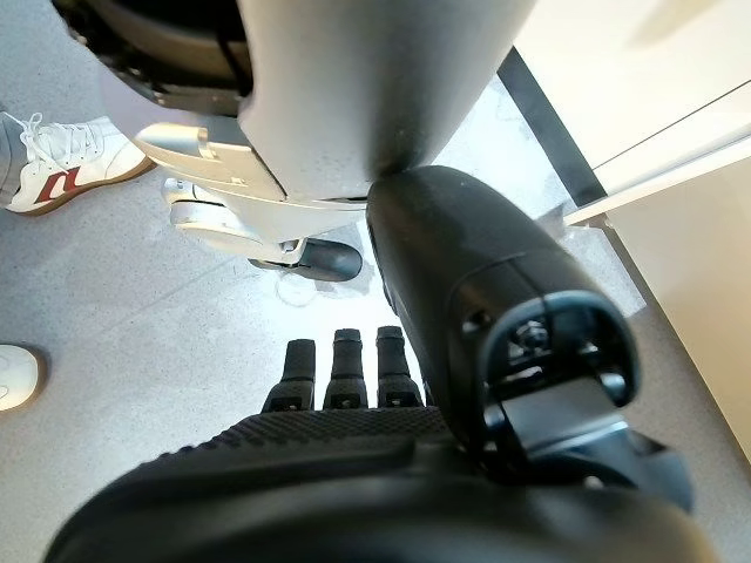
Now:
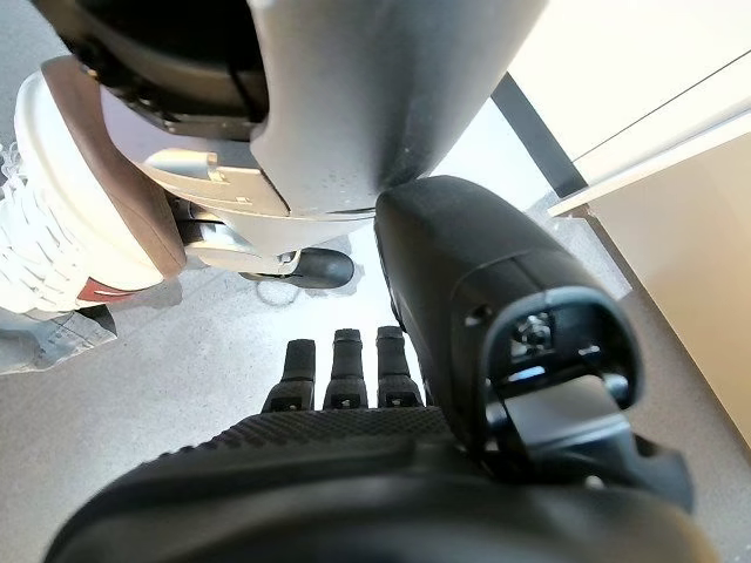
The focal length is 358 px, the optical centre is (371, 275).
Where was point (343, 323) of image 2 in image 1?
[349, 320]
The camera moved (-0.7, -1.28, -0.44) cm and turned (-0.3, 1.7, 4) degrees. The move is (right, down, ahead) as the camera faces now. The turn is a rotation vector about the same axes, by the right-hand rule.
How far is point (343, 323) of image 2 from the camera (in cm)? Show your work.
In image 1: (349, 320)
Lens distortion: small
Corrected for the turn = (349, 320) rotated by (0.3, -1.7, -4) degrees = (341, 320)
Parallax in y = 320 - 323 = -3 px, too small to triangulate
Depth by eye ~ 74.2 cm
